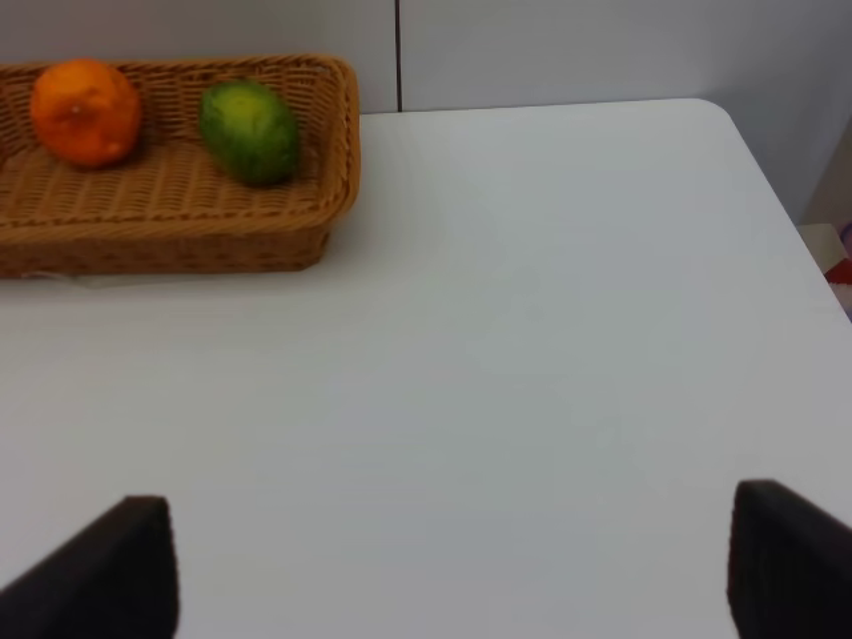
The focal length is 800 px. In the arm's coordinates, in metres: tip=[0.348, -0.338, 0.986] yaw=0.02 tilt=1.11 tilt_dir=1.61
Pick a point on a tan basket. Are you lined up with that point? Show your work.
Tan basket: at (175, 240)
Going straight down, the gripper lands: below the image
Error right in the image: about -0.158 m
Error up in the image: about 0.297 m
Image right, in the arm's axes = (cos(yaw), sin(yaw)) = (cos(0.02), sin(0.02)) = (1.000, 0.020)
Image up, in the arm's axes = (-sin(yaw), cos(yaw)) = (-0.020, 1.000)
Move = error right * image right + error up * image up = -0.158 * (1.000, 0.020) + 0.297 * (-0.020, 1.000) = (-0.164, 0.294) m
Goal = tip + move = (0.348, -0.338) + (-0.164, 0.294) = (0.184, -0.044) m
Distance to move = sqrt((-0.164)^2 + 0.294^2) = 0.337 m
Lined up (within 0.02 m)? 0.337 >= 0.02, so no
